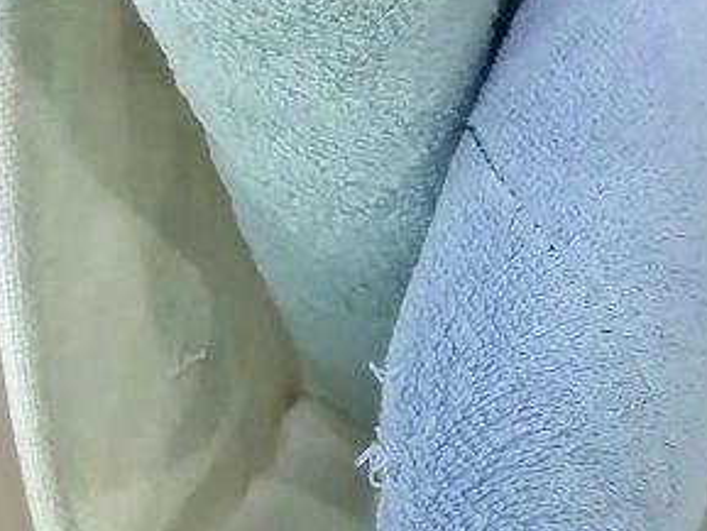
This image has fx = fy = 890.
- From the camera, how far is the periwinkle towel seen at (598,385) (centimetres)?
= 10.1
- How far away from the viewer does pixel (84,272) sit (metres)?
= 0.180
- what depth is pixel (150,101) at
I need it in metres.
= 0.196
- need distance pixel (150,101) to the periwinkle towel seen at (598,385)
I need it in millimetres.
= 132
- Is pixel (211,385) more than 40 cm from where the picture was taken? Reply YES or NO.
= NO
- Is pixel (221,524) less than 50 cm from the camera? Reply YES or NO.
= YES
